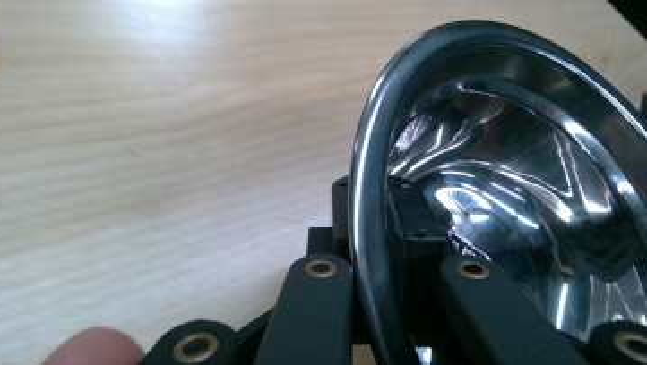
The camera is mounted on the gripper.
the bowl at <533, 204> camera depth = 169 millimeters
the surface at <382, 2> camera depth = 266 millimeters
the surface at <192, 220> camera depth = 146 millimeters
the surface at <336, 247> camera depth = 84 millimeters
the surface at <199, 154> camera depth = 161 millimeters
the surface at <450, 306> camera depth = 66 millimeters
